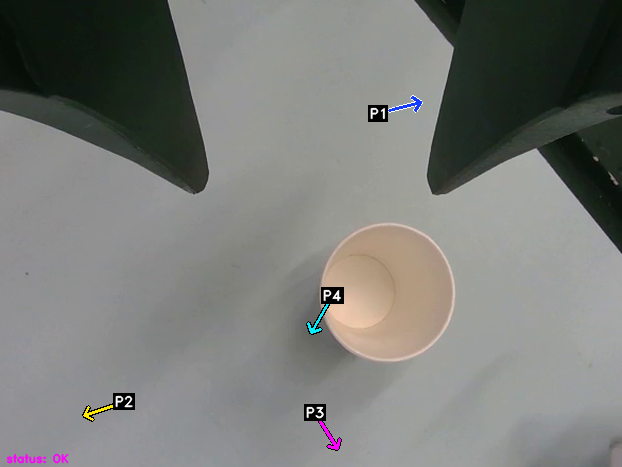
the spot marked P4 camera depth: 13.5 in
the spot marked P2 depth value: 12.4 in
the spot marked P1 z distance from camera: 15.0 in
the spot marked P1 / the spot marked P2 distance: 15.1 in
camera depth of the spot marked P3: 13.1 in
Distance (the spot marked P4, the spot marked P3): 3.7 in
